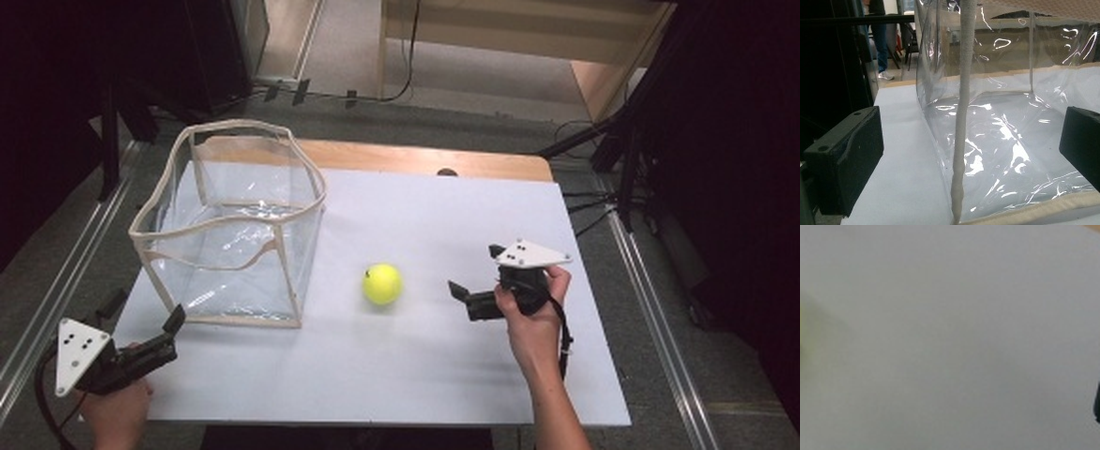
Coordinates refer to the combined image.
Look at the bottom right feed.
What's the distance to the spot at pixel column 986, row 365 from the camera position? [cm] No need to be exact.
25 cm

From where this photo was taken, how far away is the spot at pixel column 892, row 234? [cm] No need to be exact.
32 cm

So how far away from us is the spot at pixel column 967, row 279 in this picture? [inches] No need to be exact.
12 in

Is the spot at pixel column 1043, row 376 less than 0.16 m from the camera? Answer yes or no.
No

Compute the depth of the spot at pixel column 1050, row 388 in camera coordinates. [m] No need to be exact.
0.24 m

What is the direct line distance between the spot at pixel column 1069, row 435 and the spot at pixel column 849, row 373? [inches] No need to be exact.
5 in

